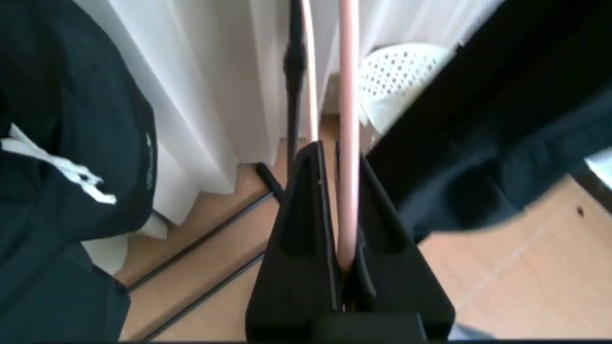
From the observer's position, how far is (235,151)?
114.0 cm

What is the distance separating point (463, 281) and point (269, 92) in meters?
0.901

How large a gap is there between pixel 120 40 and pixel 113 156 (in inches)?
6.54

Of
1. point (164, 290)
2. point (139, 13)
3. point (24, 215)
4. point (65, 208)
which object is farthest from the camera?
point (164, 290)

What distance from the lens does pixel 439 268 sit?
1.155 metres

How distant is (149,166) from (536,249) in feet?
4.233

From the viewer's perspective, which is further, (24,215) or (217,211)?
(217,211)

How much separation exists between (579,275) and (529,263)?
0.571 feet

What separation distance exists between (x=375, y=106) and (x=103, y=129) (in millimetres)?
1025

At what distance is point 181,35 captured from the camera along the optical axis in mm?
624

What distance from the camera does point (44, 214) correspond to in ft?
1.155

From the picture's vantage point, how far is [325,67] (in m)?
0.896

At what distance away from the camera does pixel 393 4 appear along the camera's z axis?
898mm

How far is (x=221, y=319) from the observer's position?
1.058m

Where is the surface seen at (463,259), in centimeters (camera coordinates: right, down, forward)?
(54.8, 30.3, 117.5)

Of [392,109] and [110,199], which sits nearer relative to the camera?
[110,199]

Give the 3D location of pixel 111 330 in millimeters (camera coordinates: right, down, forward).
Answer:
(-264, 215, 453)

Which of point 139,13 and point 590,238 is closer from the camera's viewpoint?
point 139,13

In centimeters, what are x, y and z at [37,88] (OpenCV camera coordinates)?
(-28.6, -9.0, 35.2)

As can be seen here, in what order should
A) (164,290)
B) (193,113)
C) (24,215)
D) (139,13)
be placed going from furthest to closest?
(164,290), (193,113), (139,13), (24,215)

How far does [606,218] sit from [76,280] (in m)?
1.647

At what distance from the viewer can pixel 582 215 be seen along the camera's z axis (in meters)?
1.260

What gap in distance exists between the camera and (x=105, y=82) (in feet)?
1.554
